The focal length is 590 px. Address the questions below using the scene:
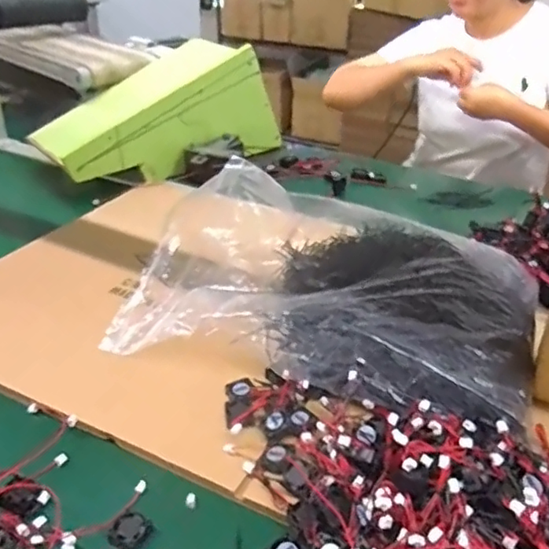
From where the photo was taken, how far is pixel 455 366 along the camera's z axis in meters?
0.52

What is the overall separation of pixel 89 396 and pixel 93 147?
39.6cm

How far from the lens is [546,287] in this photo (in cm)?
68.4

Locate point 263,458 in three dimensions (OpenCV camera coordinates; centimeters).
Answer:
(-0.9, 15.3, 49.4)

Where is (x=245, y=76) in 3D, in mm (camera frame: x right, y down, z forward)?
(-52, -356, 1052)

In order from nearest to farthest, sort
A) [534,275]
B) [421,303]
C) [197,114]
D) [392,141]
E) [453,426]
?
[453,426]
[421,303]
[534,275]
[197,114]
[392,141]

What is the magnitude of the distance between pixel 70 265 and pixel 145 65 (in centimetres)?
51.8

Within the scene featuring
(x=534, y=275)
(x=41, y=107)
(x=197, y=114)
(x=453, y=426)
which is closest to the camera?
(x=453, y=426)

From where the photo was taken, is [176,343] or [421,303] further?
[176,343]

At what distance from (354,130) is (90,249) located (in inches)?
86.98

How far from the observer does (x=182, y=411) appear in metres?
0.78

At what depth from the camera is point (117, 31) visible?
153.6 centimetres

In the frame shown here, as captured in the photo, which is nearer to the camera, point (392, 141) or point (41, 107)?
point (41, 107)

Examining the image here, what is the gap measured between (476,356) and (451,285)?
0.286 feet

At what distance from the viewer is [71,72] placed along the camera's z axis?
1.10 m

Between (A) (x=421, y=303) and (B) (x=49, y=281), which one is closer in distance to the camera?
(A) (x=421, y=303)

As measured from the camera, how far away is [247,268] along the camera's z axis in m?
0.76

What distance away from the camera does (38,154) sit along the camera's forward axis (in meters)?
1.18

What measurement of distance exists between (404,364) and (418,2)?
7.337ft

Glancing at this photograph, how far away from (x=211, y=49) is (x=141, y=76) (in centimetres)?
15.0

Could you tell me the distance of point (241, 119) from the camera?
3.531 feet

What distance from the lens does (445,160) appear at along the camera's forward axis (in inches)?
48.55

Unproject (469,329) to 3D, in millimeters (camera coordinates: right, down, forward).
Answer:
(183, 52, 550)
